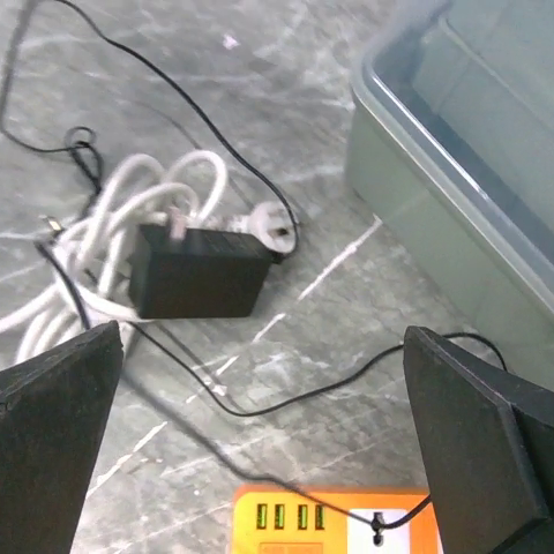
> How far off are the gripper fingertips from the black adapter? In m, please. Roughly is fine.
0.13
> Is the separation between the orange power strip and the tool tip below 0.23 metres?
yes
